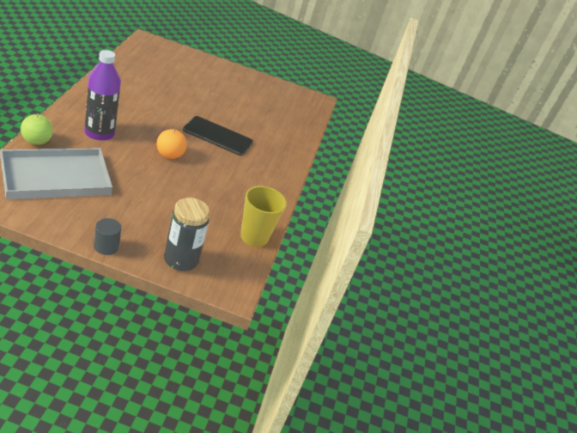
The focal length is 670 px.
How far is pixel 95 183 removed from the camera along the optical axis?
1.30m

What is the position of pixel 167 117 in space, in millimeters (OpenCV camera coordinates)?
(-281, -231, 1544)

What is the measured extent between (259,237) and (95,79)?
18.20 inches

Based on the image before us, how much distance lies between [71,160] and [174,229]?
0.35m

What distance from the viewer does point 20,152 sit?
128.8 cm

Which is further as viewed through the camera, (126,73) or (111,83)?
(126,73)

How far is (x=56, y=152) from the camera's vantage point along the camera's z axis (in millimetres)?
1320

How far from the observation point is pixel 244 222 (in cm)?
126.2

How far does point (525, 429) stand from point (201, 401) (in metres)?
1.12

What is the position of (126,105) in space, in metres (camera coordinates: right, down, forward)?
(-0.376, -0.259, 1.538)

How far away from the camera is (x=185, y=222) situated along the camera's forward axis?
1.11 m

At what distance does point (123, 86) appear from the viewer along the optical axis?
5.236ft

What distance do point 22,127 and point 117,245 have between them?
355mm

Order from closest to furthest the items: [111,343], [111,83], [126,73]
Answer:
1. [111,83]
2. [126,73]
3. [111,343]

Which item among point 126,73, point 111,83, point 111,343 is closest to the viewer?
point 111,83

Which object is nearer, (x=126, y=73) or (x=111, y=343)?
(x=126, y=73)

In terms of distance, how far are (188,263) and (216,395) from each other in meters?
1.05

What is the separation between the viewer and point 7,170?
1.26 m

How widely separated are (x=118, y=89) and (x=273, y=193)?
0.39 metres

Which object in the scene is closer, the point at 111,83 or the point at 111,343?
the point at 111,83

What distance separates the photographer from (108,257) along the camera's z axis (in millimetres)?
1160

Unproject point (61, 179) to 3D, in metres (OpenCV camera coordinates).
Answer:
(-0.441, -0.073, 1.278)

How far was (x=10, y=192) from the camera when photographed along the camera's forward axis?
1194 millimetres
